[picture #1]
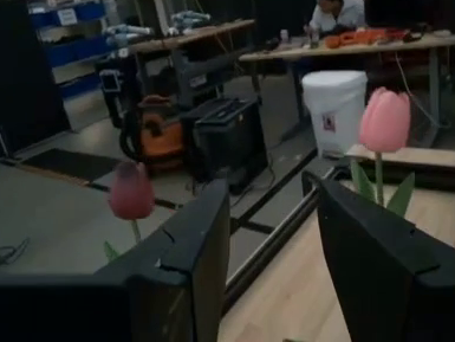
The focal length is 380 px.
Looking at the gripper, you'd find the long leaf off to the right in this shot.
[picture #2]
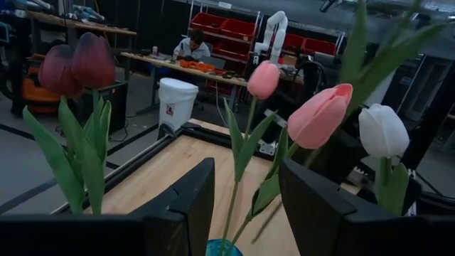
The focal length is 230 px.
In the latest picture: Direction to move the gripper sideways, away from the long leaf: right.
